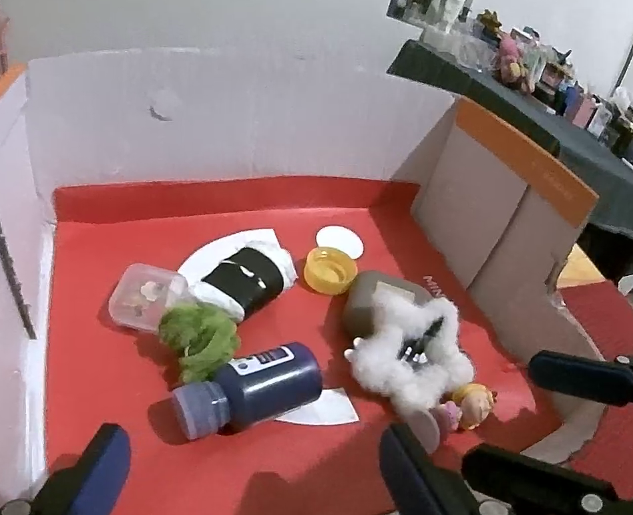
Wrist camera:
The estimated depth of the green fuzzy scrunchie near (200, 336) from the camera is 6.4 inches.
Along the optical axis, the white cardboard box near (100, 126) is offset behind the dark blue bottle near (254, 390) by 2.3 inches.
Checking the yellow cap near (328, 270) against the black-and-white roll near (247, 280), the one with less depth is the black-and-white roll.
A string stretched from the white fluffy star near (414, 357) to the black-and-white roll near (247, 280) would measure 3.6 inches.
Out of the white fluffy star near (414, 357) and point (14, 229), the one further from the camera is the white fluffy star near (414, 357).
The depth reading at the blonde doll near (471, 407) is 6.9 inches.
